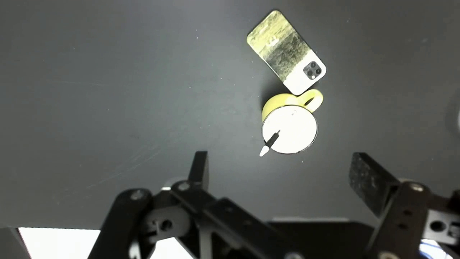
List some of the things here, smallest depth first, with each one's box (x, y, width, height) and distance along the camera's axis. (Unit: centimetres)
smartphone: [247, 10, 79, 85], 46.9 cm
yellow mug: [262, 89, 61, 33], 49.2 cm

